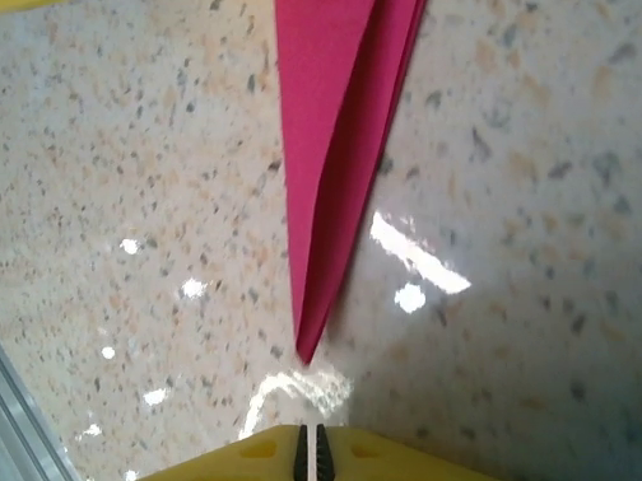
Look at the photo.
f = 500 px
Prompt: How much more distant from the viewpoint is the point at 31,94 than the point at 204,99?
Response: 5.1 centimetres.

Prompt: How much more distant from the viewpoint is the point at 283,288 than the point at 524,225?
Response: 3.1 centimetres.

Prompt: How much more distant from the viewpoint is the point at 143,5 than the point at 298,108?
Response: 2.6 centimetres.

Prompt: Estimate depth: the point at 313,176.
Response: 8.1 centimetres.

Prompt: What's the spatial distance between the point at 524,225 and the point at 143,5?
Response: 9.0 centimetres.

